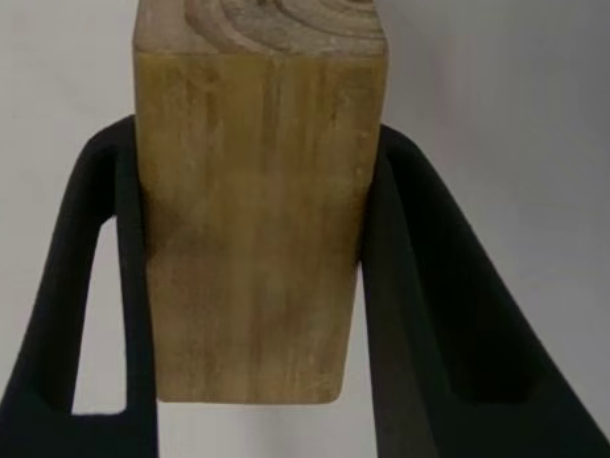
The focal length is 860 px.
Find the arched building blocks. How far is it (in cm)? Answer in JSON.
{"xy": [256, 186], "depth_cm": 10.8}
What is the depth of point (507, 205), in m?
0.158
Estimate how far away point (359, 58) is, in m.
0.099
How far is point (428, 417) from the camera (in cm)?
7.5
